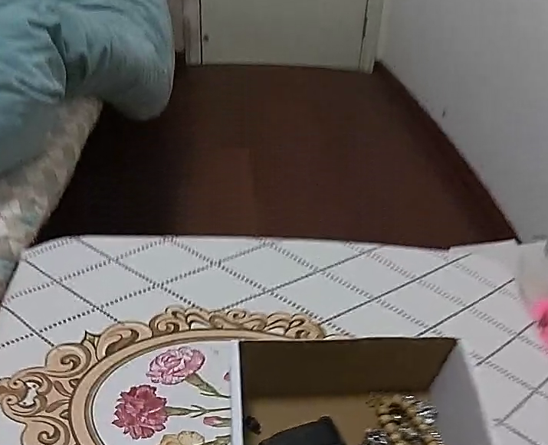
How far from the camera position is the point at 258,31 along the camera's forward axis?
2.202m

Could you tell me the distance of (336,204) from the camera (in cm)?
138.5

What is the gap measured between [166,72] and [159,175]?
336 mm

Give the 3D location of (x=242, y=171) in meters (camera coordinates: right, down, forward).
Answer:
(-0.095, -0.160, 1.472)

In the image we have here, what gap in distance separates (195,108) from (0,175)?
1325 mm

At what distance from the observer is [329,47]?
228.1 centimetres

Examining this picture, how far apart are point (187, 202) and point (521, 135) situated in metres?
0.979

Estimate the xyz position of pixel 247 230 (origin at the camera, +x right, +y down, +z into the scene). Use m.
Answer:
(-0.071, 0.020, 1.250)

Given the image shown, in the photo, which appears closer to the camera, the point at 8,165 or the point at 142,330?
the point at 142,330

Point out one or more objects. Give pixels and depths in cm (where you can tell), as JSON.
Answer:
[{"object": "black band", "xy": [302, 444]}, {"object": "wooden bead string", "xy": [416, 423]}, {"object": "open cardboard box", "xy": [477, 423], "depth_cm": 29.2}]

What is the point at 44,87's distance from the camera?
1.861 ft

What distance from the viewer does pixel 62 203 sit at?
4.216ft

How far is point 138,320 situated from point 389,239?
3.228 ft

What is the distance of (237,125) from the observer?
67.73 inches

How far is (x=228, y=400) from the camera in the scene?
1.159ft

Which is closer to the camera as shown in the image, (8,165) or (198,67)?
(8,165)

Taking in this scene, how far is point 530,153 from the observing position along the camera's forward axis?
3.802ft

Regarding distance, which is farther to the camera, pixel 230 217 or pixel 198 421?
pixel 230 217
